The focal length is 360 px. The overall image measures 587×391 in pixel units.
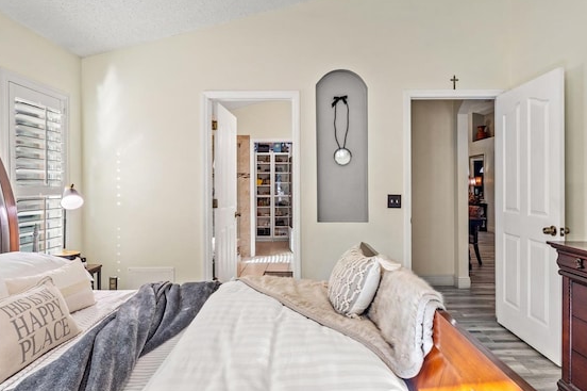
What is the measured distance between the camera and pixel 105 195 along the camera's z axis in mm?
3464

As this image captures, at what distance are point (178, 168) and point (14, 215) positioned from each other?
1.33 m

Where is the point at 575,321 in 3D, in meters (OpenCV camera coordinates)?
(1.51, 0.67, 1.92)

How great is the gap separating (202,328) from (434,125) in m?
4.01

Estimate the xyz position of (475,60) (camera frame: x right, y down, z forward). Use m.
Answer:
(1.67, -1.24, 3.30)

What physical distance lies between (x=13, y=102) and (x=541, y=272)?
157 inches

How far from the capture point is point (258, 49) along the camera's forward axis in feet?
11.2

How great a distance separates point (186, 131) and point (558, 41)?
10.3ft

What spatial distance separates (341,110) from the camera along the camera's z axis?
11.3 ft

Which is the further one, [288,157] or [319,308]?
[288,157]

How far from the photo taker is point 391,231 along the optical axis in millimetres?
3363

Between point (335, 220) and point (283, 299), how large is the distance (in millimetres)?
1796

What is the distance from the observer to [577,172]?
8.38ft

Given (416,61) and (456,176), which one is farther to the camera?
(456,176)

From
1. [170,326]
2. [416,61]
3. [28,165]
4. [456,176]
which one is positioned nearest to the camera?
[170,326]

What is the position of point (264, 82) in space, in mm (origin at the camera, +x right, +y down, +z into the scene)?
(-272, -1052, 3391)

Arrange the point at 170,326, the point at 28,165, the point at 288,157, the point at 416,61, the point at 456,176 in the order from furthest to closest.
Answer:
1. the point at 288,157
2. the point at 456,176
3. the point at 416,61
4. the point at 28,165
5. the point at 170,326

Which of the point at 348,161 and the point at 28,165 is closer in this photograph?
the point at 28,165

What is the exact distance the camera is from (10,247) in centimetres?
232

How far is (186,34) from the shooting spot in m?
3.40

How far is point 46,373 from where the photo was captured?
113 cm

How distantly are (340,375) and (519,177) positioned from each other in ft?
8.58

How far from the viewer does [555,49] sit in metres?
2.74
